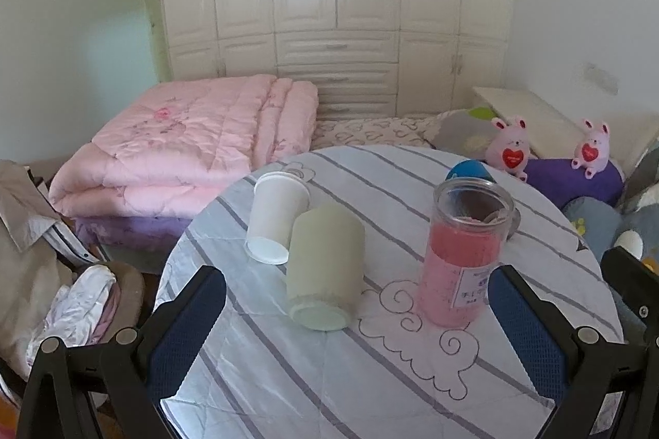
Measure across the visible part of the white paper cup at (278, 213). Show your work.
Physical size ~ 10.8 cm
Opposite edges: (270, 264), (286, 172)
Apparent size = sqrt((286 - 270)**2 + (264 - 172)**2) = 93 px
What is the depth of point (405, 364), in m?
0.239
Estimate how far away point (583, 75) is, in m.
1.163
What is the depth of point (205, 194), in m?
0.850
